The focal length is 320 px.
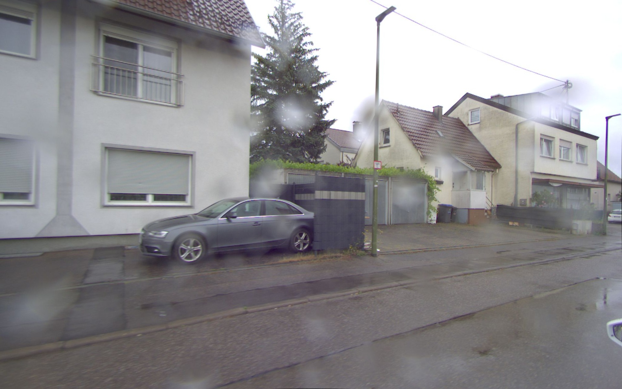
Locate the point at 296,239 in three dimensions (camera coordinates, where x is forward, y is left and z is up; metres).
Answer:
(8.30, 0.45, -1.07)

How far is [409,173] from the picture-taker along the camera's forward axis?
689 inches

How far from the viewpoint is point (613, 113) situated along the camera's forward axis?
1706 cm

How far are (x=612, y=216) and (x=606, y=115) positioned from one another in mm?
26117

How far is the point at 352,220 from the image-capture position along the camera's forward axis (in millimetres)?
8404

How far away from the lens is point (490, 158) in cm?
2223

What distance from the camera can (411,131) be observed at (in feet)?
62.9

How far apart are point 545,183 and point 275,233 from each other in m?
22.9

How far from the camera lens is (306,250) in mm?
7886

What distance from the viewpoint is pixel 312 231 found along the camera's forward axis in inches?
311

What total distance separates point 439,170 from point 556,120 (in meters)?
11.7

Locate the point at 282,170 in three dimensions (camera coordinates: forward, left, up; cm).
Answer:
(1303, 128, 101)

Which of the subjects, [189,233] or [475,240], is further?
[475,240]

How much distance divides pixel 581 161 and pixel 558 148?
4.01 meters

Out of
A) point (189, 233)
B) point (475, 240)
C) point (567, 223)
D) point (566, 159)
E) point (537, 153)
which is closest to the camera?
point (189, 233)

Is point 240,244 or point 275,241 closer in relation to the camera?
point 240,244

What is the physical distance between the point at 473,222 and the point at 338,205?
42.2 ft

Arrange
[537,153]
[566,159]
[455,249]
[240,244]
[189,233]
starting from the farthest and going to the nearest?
[566,159] > [537,153] > [455,249] > [240,244] > [189,233]

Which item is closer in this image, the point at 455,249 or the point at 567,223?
the point at 455,249

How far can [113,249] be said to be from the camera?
27.7ft

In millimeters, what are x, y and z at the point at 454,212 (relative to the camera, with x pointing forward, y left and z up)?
(19513, -8607, -929)

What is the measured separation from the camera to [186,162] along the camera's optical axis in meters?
9.51

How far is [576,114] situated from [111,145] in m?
31.6
